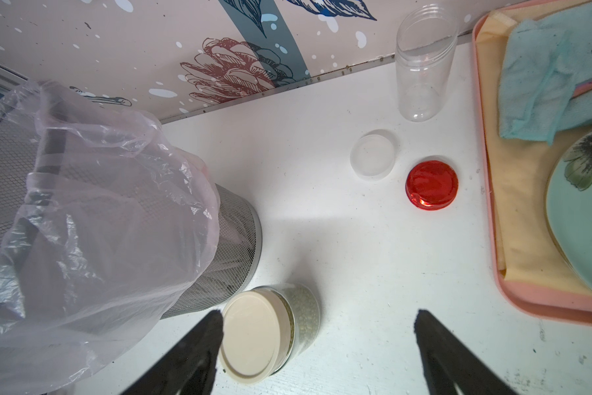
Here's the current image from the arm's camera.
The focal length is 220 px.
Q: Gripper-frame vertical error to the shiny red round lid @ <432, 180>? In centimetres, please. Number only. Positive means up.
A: -2.8
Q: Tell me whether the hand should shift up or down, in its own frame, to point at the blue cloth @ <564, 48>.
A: up
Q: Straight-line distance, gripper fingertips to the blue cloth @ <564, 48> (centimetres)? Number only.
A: 40.1
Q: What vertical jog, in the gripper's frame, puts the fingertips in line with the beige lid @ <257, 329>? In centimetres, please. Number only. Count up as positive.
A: -12.7
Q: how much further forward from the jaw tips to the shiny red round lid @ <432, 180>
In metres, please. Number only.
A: 0.213
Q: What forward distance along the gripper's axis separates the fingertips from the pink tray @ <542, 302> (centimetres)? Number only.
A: 10.2
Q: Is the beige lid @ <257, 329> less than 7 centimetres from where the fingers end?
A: no
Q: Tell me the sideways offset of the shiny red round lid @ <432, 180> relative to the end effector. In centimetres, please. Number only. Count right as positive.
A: +15.3
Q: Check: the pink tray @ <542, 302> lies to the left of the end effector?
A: no
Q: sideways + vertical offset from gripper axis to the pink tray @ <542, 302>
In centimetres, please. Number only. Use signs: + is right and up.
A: +23.8, -11.2
